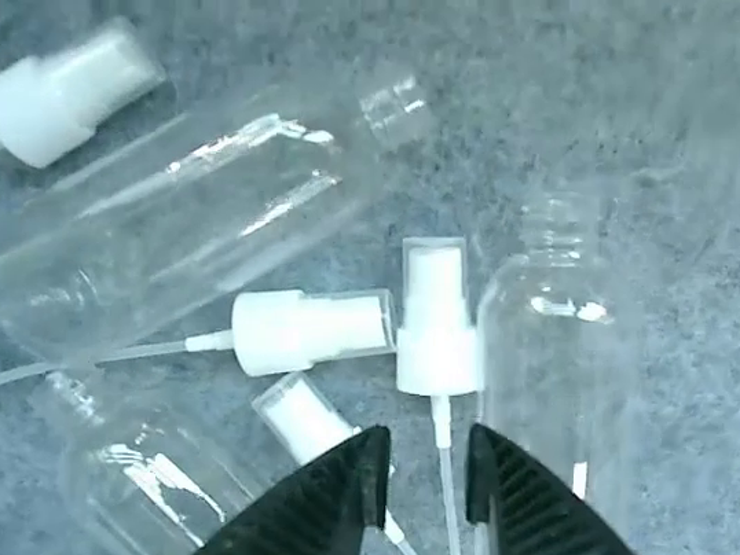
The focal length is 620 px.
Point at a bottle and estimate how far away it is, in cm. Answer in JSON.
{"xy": [216, 198], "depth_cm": 17.7}
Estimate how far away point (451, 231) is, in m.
0.178
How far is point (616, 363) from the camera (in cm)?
18.4
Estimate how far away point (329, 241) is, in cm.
17.9
